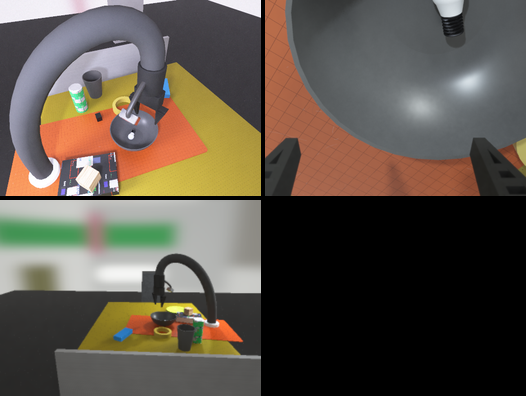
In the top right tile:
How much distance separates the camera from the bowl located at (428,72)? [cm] 23.4cm
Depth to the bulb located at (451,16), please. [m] 0.195m
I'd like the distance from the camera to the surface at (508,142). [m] 0.204m
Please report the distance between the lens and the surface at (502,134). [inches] 8.2in
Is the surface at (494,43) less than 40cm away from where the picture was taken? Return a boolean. true
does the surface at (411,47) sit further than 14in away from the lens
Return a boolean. false
